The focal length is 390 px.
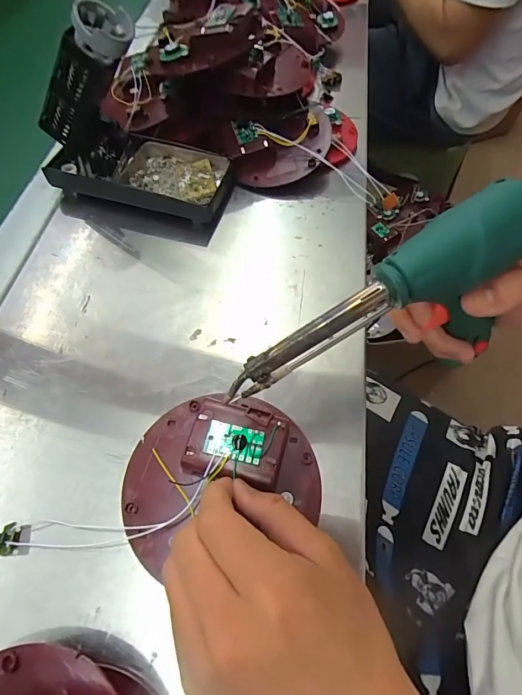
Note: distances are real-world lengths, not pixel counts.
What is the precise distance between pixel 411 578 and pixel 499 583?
9.0cm

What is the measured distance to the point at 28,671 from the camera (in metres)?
0.182

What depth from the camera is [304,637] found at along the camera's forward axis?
14.9cm

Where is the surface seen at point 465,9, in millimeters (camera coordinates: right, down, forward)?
(327, -540, 622)

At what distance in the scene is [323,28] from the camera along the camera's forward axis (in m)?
0.526

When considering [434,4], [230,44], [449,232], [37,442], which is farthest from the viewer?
[434,4]

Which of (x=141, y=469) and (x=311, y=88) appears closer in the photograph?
(x=141, y=469)

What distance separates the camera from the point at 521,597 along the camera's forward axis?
293 millimetres

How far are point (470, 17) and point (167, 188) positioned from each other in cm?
62.8

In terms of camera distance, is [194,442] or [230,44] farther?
[230,44]

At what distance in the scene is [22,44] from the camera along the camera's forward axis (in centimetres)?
69.8

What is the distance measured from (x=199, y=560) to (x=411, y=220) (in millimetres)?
731

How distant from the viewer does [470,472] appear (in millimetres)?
367

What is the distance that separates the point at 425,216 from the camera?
74.5cm

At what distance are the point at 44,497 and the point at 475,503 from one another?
13.97 inches

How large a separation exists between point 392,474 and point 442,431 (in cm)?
7.2

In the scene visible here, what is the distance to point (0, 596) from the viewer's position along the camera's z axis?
0.712ft

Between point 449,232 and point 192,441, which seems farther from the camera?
point 192,441

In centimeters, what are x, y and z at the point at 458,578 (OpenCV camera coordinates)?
(18.1, 21.2, 35.8)

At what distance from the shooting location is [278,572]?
6.30 inches

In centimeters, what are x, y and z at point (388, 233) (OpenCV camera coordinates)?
(24.4, -21.8, 74.5)

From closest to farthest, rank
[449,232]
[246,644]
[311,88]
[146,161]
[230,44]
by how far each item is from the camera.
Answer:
[246,644]
[449,232]
[230,44]
[146,161]
[311,88]

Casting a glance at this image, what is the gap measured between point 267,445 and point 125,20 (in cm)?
32.1
